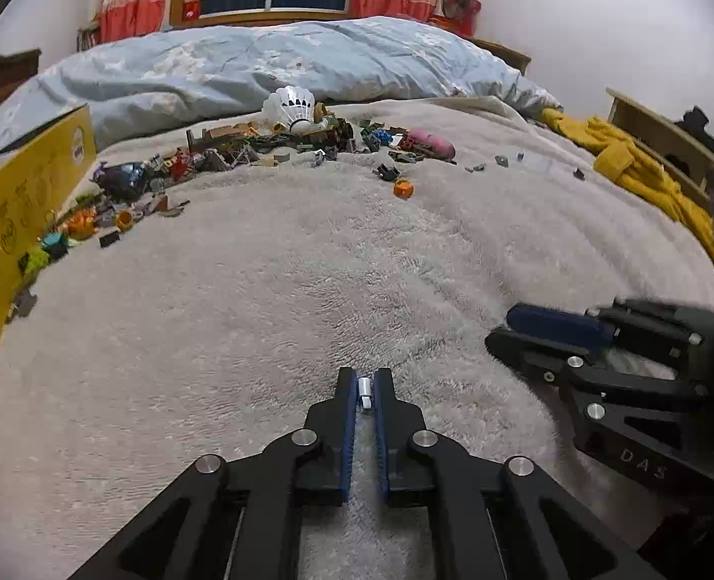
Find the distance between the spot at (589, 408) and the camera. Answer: 3.0 inches or so.
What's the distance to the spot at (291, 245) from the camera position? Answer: Roughly 6.6 inches.
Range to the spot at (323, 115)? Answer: About 11.4 inches from the camera.
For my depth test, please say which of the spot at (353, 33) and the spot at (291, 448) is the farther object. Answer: That would be the spot at (353, 33).
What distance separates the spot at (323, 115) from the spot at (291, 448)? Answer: Looks like 12.4 inches.
